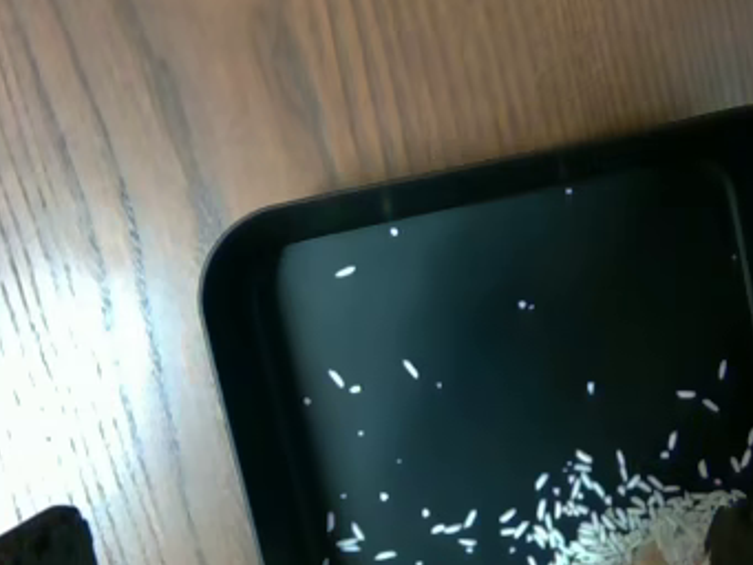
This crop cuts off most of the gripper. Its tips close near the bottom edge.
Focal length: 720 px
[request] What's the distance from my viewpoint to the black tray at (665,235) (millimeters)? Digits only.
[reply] 242
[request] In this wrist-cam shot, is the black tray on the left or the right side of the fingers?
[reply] right
